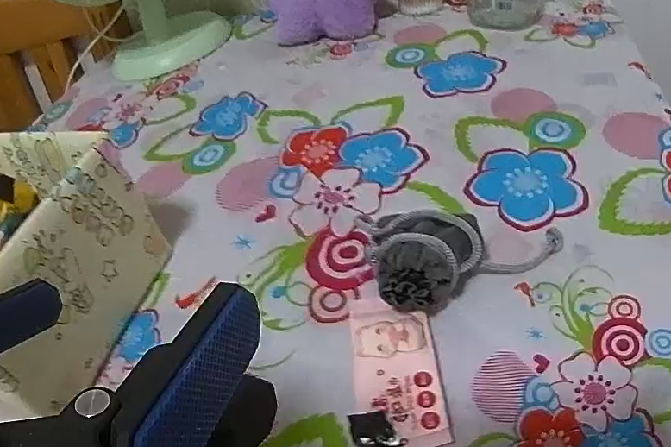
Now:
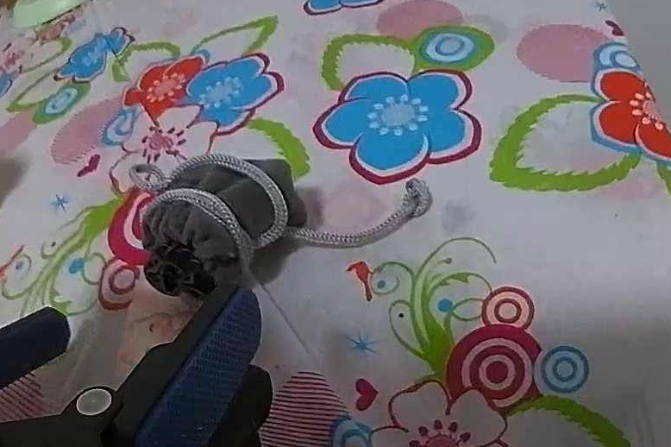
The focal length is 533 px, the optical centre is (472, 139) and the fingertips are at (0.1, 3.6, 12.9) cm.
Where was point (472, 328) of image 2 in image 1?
[603, 320]
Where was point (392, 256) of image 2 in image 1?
[544, 278]
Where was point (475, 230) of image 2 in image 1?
[596, 261]
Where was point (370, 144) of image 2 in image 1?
[511, 203]
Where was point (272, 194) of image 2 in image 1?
[472, 237]
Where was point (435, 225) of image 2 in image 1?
[568, 258]
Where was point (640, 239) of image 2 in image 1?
out of view
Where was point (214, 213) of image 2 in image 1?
[439, 249]
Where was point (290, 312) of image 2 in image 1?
[480, 315]
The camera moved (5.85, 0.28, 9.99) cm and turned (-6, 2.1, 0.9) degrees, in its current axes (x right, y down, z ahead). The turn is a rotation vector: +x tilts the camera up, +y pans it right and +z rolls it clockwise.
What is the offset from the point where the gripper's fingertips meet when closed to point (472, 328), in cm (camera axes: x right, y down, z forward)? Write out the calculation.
In image 1: (603, 320)
Lens distortion: too large to triangulate
Estimated depth ≈ 16.4 cm
Right of the camera ≈ 0.0 cm
Down from the camera ≈ 6.1 cm
From the fingertips = (right, down, depth) - fingertips = (0.0, 6.1, 16.4) - (0.1, 3.6, 12.9) = (-0.1, 2.5, 3.5) cm
Between the fingers? no
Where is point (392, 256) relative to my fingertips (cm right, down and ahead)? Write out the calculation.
In image 1: (544, 278)
Lens distortion: small
Corrected for the turn = (544, 278) rotated by (6, -2.1, -0.9) degrees = (525, 218)
Disparity in x = 525 - 392 = 133 px
Pixels from centre = 525 - 472 = 53 px
Depth = (focal length · move right - pixels from centre · move ahead) / disparity = (533 · 5.85 - 53 · 9.99) / 133 = (3118.05 - 529.47) / 133 = 2588.58 / 133 = 19.5 cm
Right of the camera = (x - centre x) · depth / focal length = (392 - 472) · 19.5 / 533 = -2.9 cm
Down from the camera = (y - centre y) · depth / focal length = (256 - 139) · 19.5 / 533 = 4.3 cm
From the fingertips = (right, down, depth) - fingertips = (-2.9, 4.3, 19.5) - (0.1, 3.6, 12.9) = (-3.0, 0.7, 6.6) cm
Between the fingers? no
